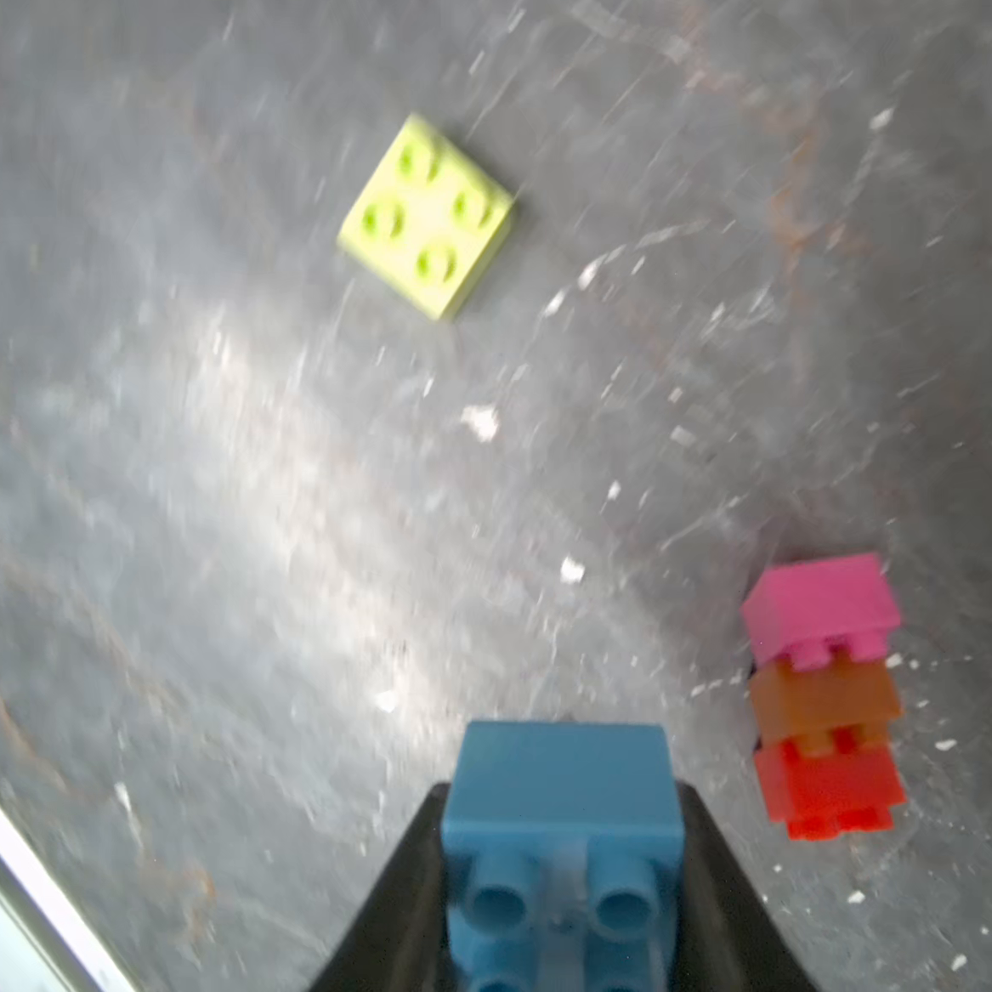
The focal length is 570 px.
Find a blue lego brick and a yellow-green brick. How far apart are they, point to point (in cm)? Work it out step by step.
Blue lego brick: pixel (564, 830), depth ≈ 7.4 cm
Yellow-green brick: pixel (427, 221), depth ≈ 14.6 cm
Difference across the image ≈ 11.0 cm
Depth difference = 14.6 − 7.4 = 7.2 cm
Distance = √(difference across the image² + depth difference²) = √(11.0² + 7.2²) = 13.1 cm
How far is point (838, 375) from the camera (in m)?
0.177
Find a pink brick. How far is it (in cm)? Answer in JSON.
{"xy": [824, 603], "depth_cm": 15.5}
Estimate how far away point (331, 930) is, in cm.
19.9
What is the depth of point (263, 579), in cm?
17.8
